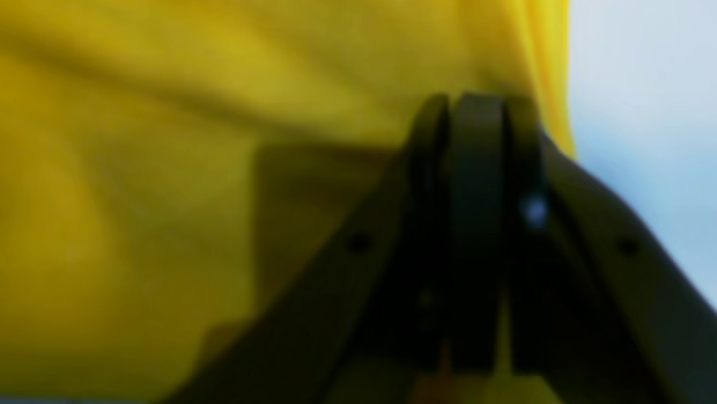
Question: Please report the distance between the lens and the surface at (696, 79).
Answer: About 4.5 inches.

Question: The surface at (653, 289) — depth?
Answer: Close to 2.7 inches.

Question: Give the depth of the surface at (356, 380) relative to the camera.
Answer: 2.9 inches, roughly.

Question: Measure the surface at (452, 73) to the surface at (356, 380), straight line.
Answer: They're about 2.5 inches apart.

